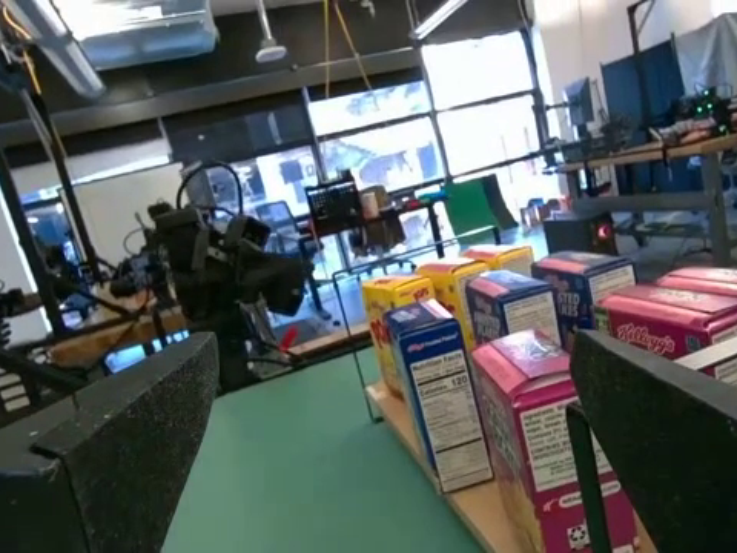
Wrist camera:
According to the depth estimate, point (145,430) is 8 centimetres from the camera.
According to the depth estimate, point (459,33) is 433 centimetres from the camera.
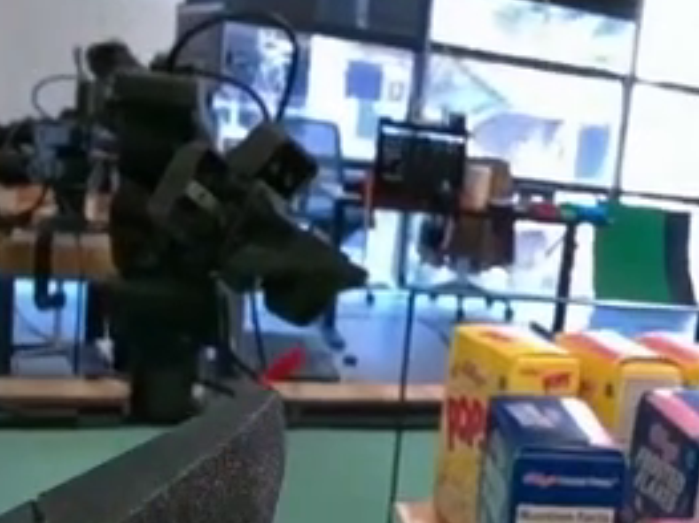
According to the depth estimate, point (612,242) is 387 centimetres from the camera.
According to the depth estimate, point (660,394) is 40 centimetres from the camera.
